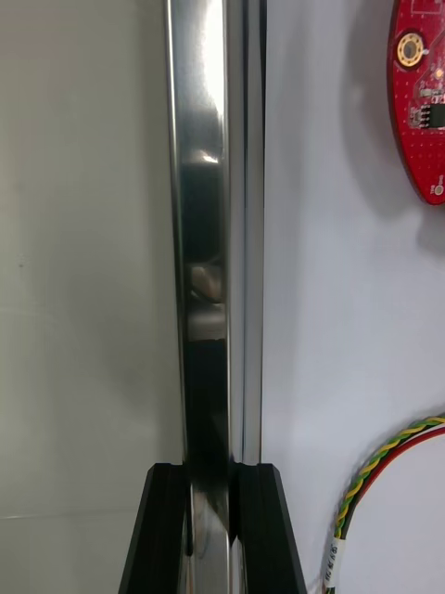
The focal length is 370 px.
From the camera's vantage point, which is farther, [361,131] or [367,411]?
[367,411]

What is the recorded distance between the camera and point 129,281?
0.10m

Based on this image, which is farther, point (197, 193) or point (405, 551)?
point (405, 551)

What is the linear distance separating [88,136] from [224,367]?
6.6 centimetres

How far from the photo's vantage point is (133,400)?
115 millimetres

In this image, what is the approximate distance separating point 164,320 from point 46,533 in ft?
0.30

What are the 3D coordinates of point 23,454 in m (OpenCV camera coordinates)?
(-0.063, 0.052, 0.119)

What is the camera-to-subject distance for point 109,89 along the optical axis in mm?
89

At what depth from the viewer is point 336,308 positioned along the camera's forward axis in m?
0.11

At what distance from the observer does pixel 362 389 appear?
11.6cm

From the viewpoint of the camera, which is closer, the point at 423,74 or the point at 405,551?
the point at 423,74

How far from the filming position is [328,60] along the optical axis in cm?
8.9

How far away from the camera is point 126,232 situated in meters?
0.10

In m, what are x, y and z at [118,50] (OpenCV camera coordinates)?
(-0.023, -0.059, 0.086)

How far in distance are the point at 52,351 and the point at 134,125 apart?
0.07 meters

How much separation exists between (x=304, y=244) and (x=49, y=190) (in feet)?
0.23

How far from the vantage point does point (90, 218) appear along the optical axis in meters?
0.10
